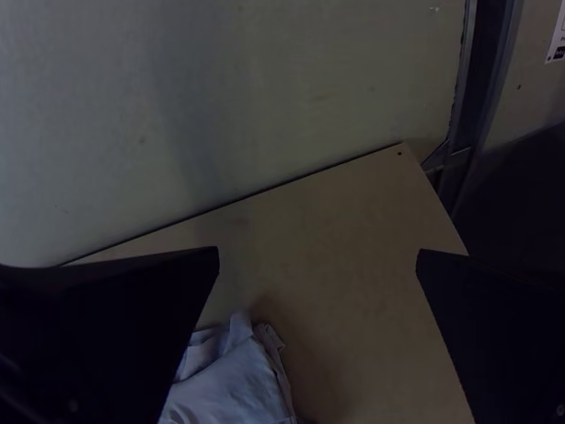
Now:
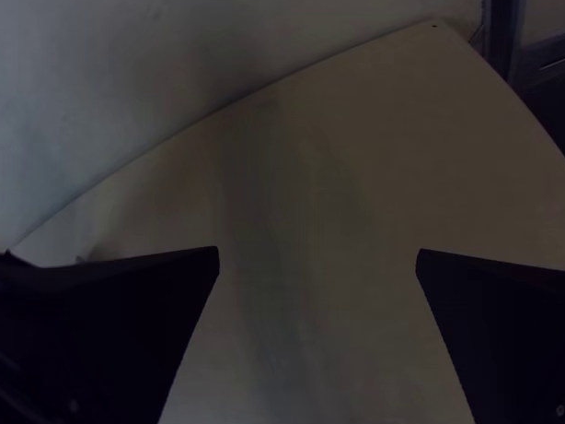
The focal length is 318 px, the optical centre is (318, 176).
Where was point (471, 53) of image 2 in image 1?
[428, 190]
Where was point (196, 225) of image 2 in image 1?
hidden
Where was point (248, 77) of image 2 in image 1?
[226, 190]
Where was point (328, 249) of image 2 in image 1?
[292, 361]
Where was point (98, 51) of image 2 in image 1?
[88, 161]
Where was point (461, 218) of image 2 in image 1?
[395, 347]
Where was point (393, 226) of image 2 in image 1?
[342, 349]
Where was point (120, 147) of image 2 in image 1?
[106, 231]
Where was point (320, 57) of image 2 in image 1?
[292, 176]
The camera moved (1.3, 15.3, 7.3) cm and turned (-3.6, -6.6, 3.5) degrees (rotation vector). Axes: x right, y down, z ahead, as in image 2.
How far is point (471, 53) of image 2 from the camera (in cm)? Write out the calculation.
In image 1: (428, 190)
Lens distortion: too large to triangulate
Depth by eye ≈ 38.6 cm
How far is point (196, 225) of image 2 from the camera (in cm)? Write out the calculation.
In image 1: hidden, so can't triangulate
Depth by eye ≈ 38.9 cm
